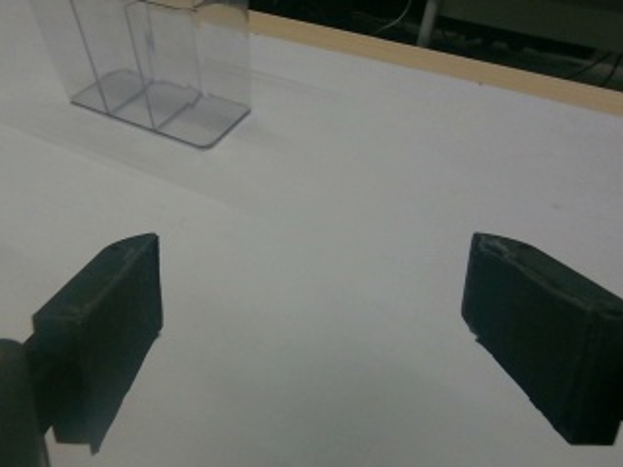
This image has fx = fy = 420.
Input: Which is nearest the camera out of point (466, 386) and point (248, 220)?
Output: Point (466, 386).
Input: Which has the larger distance to the camera, the holder at (154, 59) or point (252, 325)?
Output: The holder at (154, 59).
Input: How much extra depth does point (108, 82) have over point (343, 281)?
Output: 2.0 inches.
Input: How far does point (261, 129) lie from the point of view of this shot?
Output: 11.4 inches.
Input: Give me the depth of point (485, 102).
Output: 13.0 inches.
Input: Any idea how far the holder at (154, 59) is from point (248, 220)?
Output: 4.2 inches.
Input: I need the actual distance from point (261, 129) to point (252, 325), not the on-screen one.
Output: 6.0 inches.
